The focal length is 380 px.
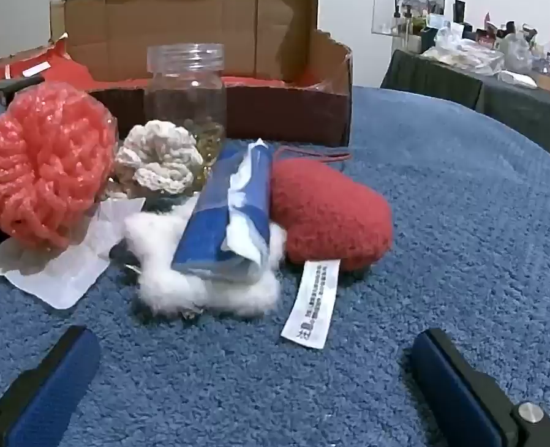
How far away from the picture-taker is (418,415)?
0.288 ft

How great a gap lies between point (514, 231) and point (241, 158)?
0.502 ft

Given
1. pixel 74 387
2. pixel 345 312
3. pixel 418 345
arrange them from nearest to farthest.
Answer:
pixel 74 387 < pixel 418 345 < pixel 345 312

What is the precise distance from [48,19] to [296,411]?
168.7 cm

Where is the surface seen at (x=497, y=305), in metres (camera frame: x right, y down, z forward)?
(0.088, 0.032, 0.128)

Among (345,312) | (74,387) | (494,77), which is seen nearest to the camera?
(74,387)

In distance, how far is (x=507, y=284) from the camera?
5.49 inches

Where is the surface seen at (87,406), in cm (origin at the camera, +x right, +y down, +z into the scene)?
(-4.9, 4.9, 8.2)

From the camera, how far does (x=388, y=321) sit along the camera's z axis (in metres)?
0.120

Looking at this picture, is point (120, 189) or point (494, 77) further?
point (494, 77)

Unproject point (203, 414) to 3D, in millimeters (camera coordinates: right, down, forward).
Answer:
(-18, 49, 86)

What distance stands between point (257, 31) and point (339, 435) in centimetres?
47.9

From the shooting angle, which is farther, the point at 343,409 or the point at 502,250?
the point at 502,250

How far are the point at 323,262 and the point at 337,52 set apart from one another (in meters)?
0.203

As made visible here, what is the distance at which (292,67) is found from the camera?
1.555 ft

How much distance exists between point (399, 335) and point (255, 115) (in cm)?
18.6

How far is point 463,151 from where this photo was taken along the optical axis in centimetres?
29.9

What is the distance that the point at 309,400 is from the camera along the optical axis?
9.2 centimetres

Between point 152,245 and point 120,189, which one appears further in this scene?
point 120,189

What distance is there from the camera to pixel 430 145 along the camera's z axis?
0.985 feet

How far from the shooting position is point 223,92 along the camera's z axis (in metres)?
0.187

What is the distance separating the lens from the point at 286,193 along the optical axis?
0.148 m
